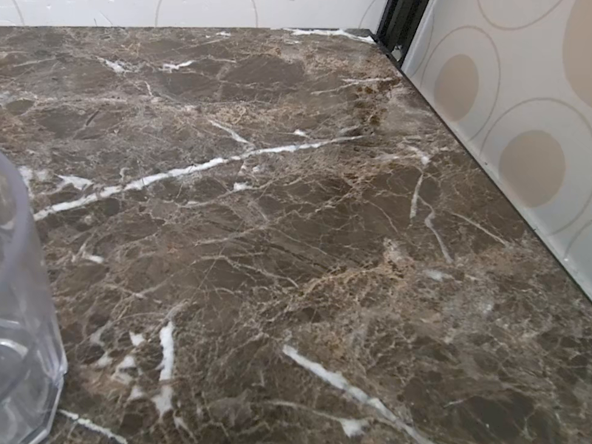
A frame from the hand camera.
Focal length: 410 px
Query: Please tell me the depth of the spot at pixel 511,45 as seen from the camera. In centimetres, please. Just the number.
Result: 37.2
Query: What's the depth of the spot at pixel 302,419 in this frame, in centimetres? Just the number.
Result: 16.8
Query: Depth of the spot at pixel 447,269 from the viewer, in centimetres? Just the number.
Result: 24.2
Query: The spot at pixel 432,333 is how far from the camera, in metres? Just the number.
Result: 0.212
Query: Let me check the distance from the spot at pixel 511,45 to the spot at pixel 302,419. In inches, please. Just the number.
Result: 13.4
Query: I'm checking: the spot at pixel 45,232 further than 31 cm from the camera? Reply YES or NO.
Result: NO
